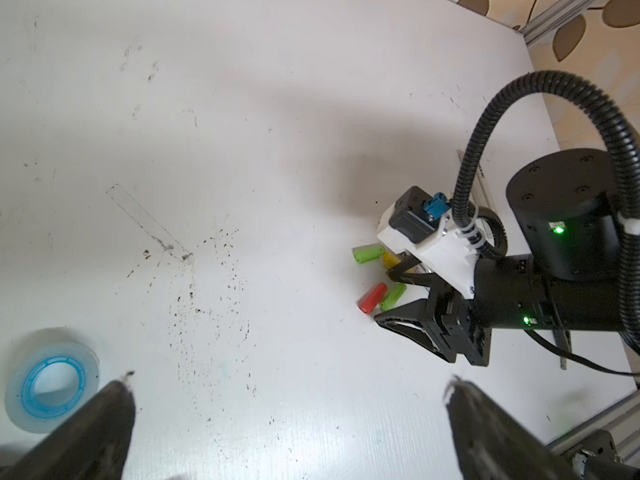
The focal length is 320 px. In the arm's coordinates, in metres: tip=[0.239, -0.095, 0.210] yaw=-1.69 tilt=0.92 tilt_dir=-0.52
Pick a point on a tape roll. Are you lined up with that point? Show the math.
Tape roll: pixel (40, 404)
Where the gripper would land if lowered vertically: (177, 367)
Error right in the image ≈ -0.087 m
Error up in the image ≈ -0.019 m
Image right, in the arm's axes = (cos(yaw), sin(yaw)) = (cos(-1.69), sin(-1.69)) = (-0.119, -0.993)
Image up, in the arm's axes = (-sin(yaw), cos(yaw)) = (0.993, -0.119)
Move = error right × image right + error up × image up = -0.087 × (-0.119, -0.993) + (-0.019) × (0.993, -0.119) = (-0.009, 0.089) m
Target = tip + move = (0.239, -0.095) + (-0.009, 0.089) = (0.230, -0.006) m
Distance to move = √((-0.009)² + 0.089²) = 0.089 m
Lined up (within 0.02 m)? 0.089 ≥ 0.02, so no
